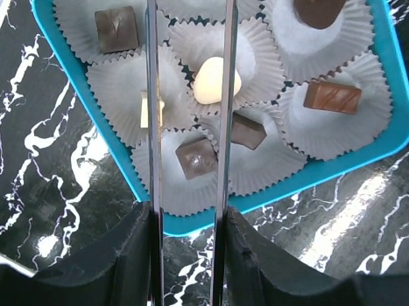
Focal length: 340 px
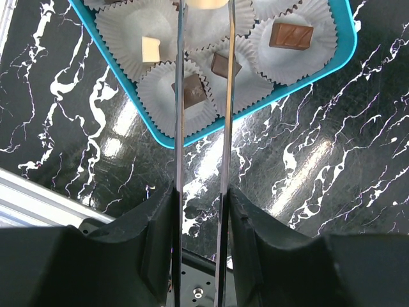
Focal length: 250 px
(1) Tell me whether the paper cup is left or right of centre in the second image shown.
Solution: right
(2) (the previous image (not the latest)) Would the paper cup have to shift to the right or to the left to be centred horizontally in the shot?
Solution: left
